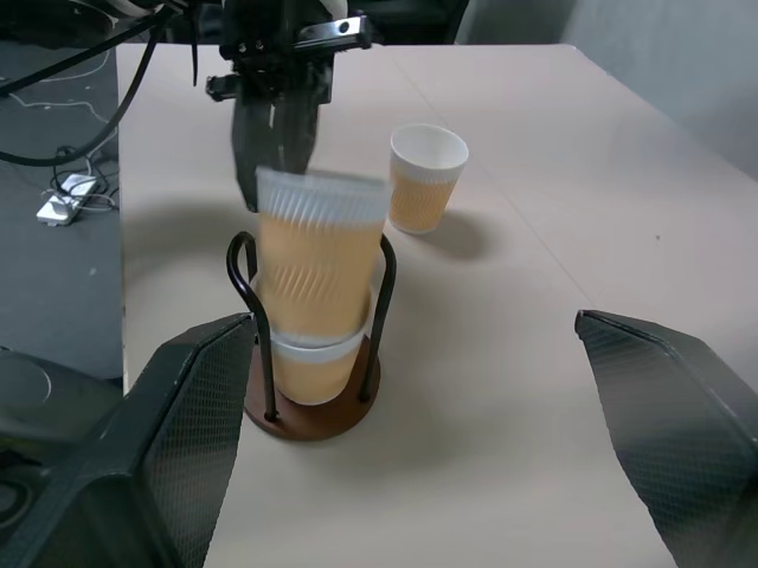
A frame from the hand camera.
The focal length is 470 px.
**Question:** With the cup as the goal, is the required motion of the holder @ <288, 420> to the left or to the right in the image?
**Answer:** Right.

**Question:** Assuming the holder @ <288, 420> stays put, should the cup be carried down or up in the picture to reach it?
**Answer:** Down.

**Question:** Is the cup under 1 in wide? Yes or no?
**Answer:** No.

